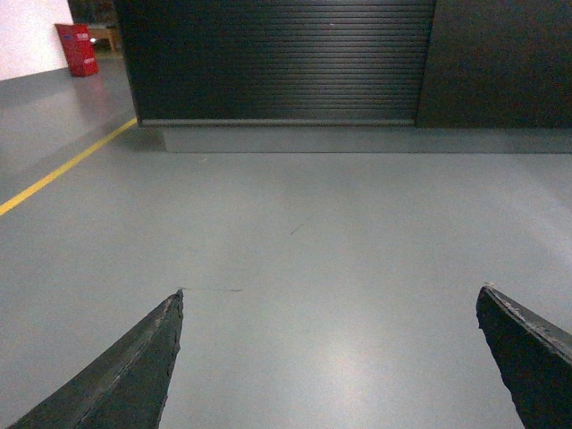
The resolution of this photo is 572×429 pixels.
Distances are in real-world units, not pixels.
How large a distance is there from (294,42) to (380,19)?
36.0 centimetres

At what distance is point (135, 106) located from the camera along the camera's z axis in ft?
5.51

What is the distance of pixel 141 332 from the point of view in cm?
8.3

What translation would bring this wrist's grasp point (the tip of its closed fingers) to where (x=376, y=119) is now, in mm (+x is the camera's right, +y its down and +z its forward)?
(377, -491, 1556)

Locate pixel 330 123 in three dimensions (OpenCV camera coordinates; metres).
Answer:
(0.173, -0.453, 1.676)

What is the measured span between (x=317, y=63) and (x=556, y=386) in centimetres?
164.5

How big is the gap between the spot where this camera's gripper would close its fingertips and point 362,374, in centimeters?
73.1

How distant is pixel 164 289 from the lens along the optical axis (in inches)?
38.55

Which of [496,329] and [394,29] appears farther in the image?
[394,29]

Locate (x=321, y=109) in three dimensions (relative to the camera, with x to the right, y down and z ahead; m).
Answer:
(0.129, -0.511, 1.648)

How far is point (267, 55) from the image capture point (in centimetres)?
154.6

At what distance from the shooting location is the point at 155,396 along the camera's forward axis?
8.5 cm

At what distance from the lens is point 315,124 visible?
1684 millimetres

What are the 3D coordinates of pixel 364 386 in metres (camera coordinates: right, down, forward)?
(0.145, 0.339, 0.729)

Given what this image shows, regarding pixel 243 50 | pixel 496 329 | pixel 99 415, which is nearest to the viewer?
pixel 99 415

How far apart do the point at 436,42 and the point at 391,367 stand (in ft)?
4.37

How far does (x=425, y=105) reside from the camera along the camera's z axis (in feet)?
5.29

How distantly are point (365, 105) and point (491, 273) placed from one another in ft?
3.08

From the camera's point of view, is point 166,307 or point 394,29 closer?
point 166,307

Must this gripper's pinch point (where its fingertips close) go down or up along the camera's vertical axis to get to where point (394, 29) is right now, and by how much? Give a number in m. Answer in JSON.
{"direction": "up", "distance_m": 0.808}

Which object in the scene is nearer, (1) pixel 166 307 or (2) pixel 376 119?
(1) pixel 166 307

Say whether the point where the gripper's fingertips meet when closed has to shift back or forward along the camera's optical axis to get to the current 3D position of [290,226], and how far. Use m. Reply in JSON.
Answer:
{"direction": "forward", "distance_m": 1.148}

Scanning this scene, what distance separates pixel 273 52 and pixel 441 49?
70.6 centimetres

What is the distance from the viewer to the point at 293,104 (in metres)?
1.64

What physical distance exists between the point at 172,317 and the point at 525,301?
1039mm

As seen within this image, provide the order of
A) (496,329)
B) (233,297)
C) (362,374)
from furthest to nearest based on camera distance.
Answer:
(233,297) → (362,374) → (496,329)

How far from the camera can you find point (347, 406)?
0.69 meters
